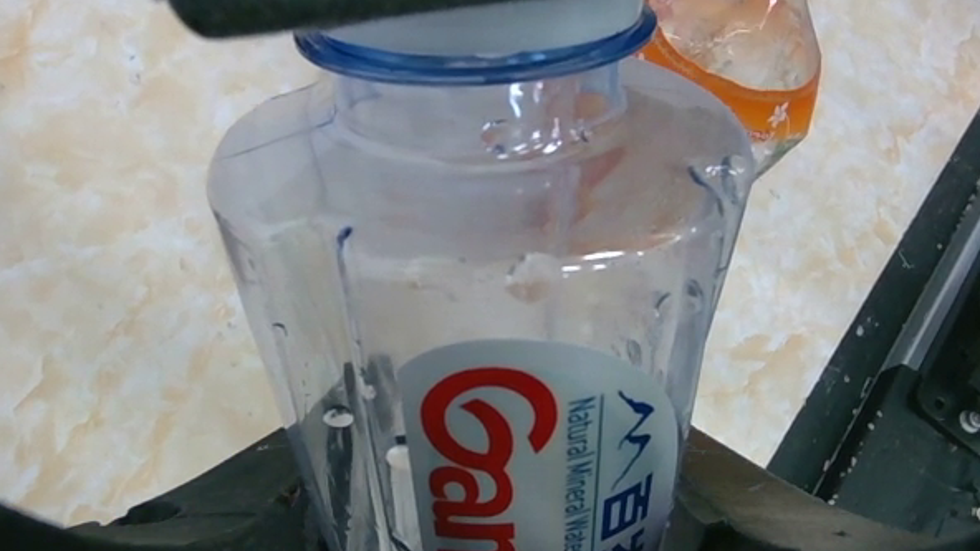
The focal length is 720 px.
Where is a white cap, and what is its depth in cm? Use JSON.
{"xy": [533, 25], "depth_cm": 6.3}
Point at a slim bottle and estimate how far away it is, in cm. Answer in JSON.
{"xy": [475, 199], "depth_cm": 6.4}
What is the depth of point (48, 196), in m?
0.353
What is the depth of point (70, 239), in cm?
34.9
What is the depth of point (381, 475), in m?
0.075
